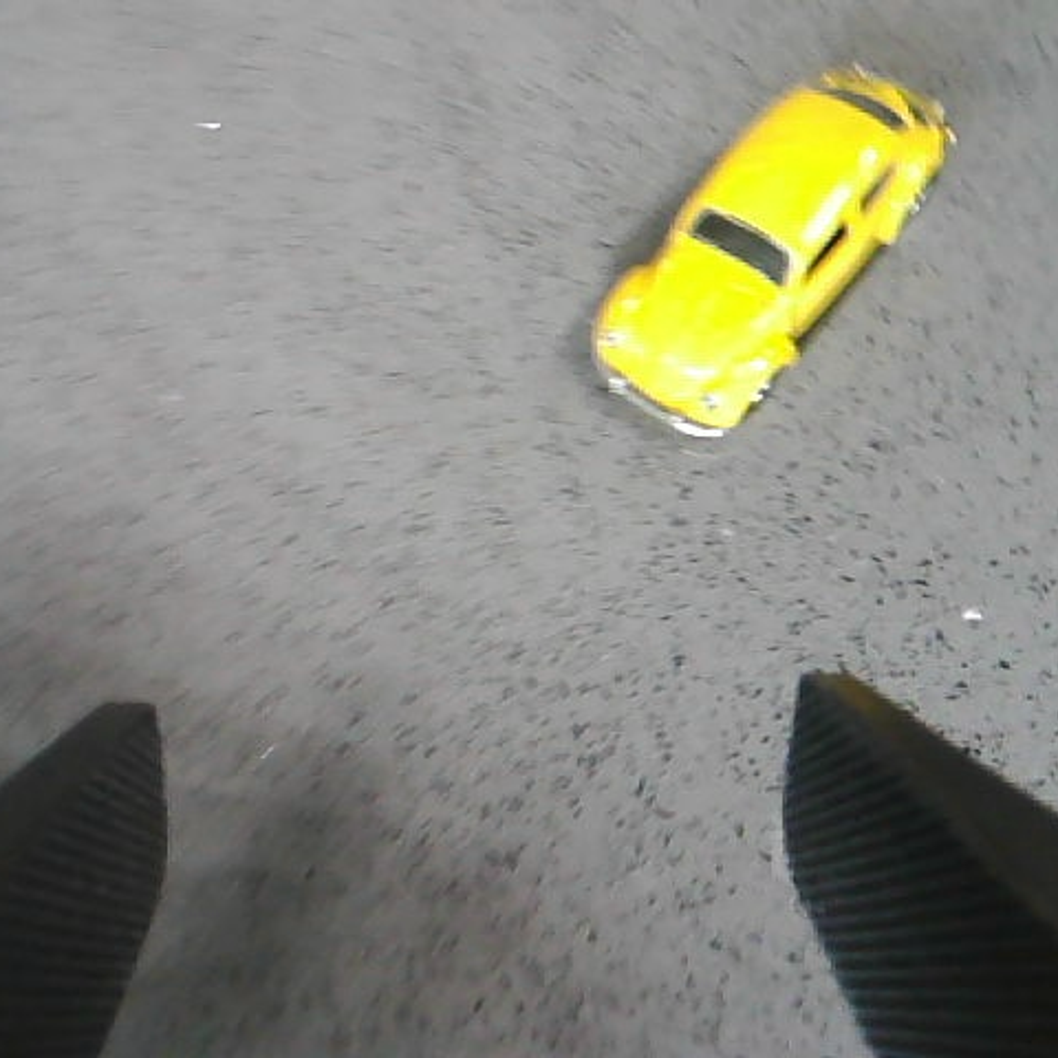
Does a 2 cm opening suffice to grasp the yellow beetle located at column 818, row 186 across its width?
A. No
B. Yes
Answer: A
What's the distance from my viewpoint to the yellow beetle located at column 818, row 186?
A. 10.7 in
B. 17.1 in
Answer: A
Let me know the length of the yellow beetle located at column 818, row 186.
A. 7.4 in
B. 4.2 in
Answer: B
